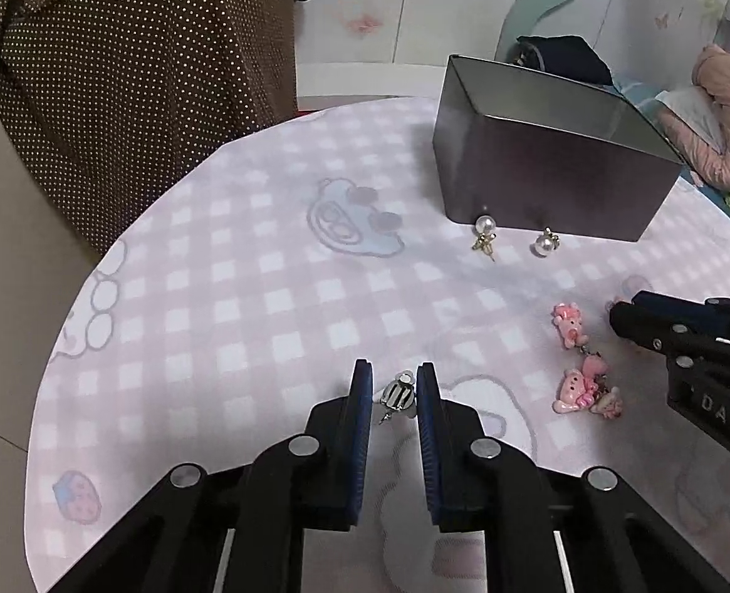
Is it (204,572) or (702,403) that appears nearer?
(204,572)

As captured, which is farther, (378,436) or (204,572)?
(378,436)

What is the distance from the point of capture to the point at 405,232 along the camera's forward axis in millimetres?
201

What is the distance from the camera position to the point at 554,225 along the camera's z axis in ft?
0.672

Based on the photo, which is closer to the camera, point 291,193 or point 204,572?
point 204,572

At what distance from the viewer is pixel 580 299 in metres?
0.180

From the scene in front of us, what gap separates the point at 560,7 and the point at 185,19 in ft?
4.196

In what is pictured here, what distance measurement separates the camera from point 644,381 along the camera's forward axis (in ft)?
0.494

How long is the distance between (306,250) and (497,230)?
10.6 centimetres

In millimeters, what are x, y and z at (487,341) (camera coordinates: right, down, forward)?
(54, 20, 163)

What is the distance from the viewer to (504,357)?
0.158 m

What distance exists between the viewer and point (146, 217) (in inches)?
7.79

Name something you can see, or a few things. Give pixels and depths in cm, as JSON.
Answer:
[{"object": "small silver earring", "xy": [396, 396], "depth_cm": 13.1}, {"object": "checked tablecloth", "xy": [242, 274], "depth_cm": 17.8}]

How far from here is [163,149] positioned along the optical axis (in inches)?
20.38

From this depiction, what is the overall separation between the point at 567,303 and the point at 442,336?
7.2cm

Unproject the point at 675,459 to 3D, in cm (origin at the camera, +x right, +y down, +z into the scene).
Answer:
(14.3, 8.0, 12.4)

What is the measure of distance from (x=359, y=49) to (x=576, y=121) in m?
1.127

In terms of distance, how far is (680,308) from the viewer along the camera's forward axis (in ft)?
0.451
